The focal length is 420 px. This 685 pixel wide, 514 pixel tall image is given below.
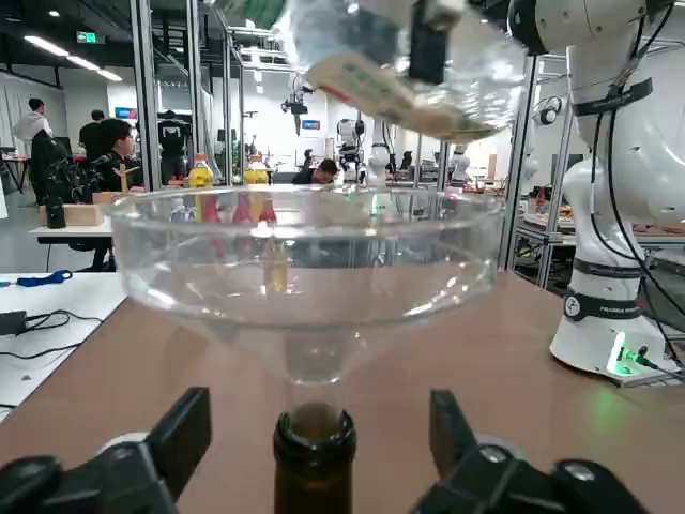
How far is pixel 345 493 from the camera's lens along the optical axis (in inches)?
5.68

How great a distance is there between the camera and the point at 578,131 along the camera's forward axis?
0.678m

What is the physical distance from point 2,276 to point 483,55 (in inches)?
56.63

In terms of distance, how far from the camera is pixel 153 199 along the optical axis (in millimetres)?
154

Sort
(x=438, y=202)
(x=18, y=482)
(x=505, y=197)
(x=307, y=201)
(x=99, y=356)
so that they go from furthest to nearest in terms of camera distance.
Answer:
(x=505, y=197)
(x=99, y=356)
(x=307, y=201)
(x=438, y=202)
(x=18, y=482)

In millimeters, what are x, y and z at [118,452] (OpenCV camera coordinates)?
(-54, 45, 98)

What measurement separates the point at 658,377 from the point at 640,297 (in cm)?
14.6

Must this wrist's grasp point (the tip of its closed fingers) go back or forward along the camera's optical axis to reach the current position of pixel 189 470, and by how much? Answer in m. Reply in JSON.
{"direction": "back", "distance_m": 0.030}

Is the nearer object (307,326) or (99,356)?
(307,326)

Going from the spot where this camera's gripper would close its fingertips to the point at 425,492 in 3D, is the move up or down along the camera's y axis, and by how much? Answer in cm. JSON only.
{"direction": "down", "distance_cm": 22.0}

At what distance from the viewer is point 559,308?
1.097m

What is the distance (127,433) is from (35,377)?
0.262m

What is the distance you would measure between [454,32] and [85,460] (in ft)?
2.061

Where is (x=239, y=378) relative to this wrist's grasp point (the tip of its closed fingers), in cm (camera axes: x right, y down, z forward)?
(-17.5, 15.0, 56.5)

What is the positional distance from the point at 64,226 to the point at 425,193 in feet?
7.149

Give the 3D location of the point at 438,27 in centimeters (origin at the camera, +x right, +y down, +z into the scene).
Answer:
(7.0, -17.5, 30.6)

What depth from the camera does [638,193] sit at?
0.627 m

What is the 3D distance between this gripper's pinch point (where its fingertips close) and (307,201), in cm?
10.5

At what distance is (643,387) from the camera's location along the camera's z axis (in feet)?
2.382

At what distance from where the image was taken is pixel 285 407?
0.644 metres

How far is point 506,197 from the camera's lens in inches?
56.11

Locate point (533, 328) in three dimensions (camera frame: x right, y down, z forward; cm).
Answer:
(44.5, 15.3, 97.2)

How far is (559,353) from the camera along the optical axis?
0.807 m

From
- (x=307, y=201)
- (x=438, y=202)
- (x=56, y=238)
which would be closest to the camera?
(x=438, y=202)

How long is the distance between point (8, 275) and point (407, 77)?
139.6 cm

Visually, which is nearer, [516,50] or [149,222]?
[149,222]

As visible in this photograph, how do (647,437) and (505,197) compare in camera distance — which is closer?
(647,437)
